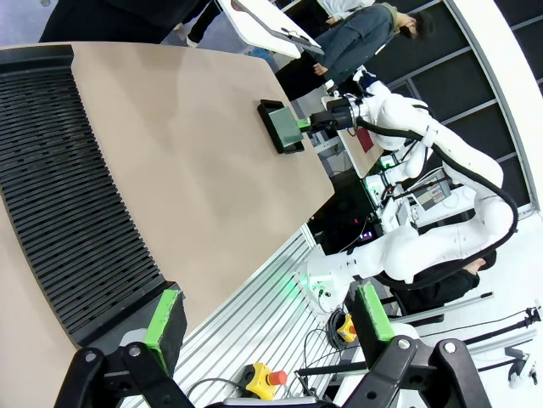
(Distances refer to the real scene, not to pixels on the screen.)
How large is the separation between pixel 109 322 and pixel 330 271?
79.7 cm

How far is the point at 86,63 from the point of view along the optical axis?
0.469 m

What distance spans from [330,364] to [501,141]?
4523 mm

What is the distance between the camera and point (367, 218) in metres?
2.130

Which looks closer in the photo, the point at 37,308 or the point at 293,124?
the point at 37,308

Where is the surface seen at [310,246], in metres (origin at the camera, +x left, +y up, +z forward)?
(-0.151, -0.146, 1.166)

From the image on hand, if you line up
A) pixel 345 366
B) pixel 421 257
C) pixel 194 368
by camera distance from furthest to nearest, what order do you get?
pixel 421 257, pixel 345 366, pixel 194 368

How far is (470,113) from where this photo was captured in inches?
149.30

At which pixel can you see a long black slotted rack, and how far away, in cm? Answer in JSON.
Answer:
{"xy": [68, 196], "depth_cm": 36.8}

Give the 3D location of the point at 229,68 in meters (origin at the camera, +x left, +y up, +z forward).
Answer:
(0.126, 0.429, 0.872)

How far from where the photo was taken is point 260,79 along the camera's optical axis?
1.000m

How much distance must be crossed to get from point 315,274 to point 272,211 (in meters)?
0.366

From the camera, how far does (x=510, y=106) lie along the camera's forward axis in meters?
3.250

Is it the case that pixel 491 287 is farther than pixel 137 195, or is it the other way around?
pixel 491 287

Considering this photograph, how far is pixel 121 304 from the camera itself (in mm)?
377

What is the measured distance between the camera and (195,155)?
639mm

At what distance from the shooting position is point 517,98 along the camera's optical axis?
10.328ft

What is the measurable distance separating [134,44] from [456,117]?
4.680 m
